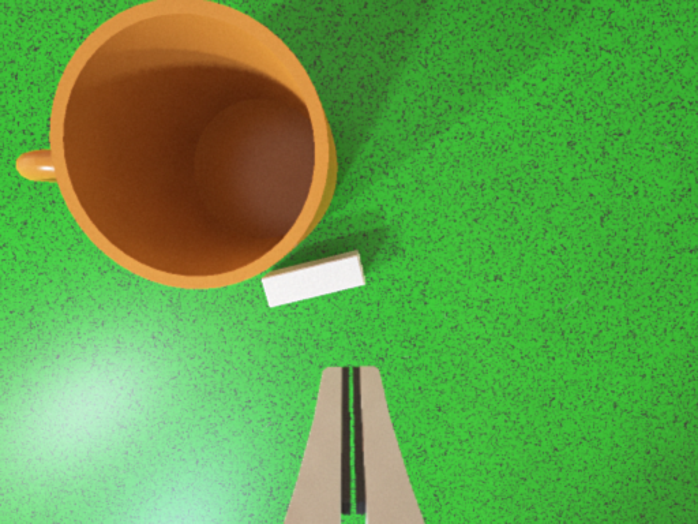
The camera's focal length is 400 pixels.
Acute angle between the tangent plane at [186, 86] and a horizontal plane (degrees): 88
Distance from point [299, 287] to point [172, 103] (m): 0.10
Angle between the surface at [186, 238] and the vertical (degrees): 1
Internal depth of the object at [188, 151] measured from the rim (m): 0.09
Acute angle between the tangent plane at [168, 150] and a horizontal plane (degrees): 87
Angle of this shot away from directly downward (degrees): 10
